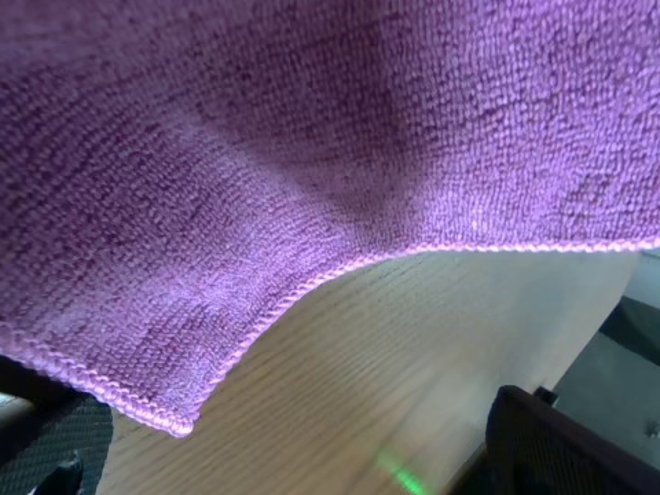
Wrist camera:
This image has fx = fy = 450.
Q: To get the tool pointing straight at the lilac cloth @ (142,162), which way do I go and by how much? Use inches. Round it.
A: It needs 1 inch left and 2 inches up.
Q: Range to the lilac cloth? Use inches. Round it.
A: 3 inches, roughly.
